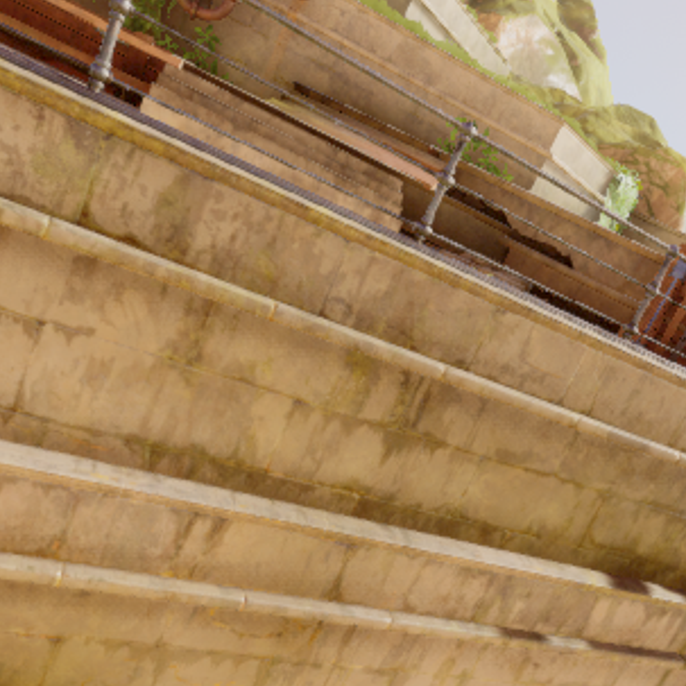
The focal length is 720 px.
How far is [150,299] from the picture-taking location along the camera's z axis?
15.8ft

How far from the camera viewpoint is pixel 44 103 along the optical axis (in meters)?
4.34

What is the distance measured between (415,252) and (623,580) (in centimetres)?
410

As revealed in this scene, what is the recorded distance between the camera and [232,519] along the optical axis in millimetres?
5227

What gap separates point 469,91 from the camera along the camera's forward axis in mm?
11618

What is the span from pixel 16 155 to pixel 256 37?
782cm

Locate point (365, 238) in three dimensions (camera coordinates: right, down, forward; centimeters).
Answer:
(18, -67, 501)

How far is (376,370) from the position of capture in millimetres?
5369

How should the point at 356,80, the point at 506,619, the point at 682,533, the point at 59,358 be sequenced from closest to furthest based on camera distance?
1. the point at 59,358
2. the point at 506,619
3. the point at 682,533
4. the point at 356,80

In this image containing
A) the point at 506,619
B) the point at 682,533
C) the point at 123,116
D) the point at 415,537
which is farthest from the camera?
the point at 682,533

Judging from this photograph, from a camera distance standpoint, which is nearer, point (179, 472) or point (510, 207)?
point (179, 472)

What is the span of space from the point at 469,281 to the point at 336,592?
2658 mm

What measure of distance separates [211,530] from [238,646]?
3.64ft

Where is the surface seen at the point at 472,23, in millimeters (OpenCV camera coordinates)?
(2705, -6312, 15245)

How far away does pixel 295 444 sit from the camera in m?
5.39

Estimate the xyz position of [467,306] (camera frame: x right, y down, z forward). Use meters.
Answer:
(0.95, -0.25, 5.40)

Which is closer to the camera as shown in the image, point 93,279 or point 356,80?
point 93,279

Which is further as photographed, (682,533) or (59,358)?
(682,533)

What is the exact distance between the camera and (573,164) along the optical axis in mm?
12522

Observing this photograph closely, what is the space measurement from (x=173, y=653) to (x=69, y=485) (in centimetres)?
162

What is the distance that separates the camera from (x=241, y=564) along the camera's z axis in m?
5.37

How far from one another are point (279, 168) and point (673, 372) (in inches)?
191

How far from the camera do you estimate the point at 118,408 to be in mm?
4977
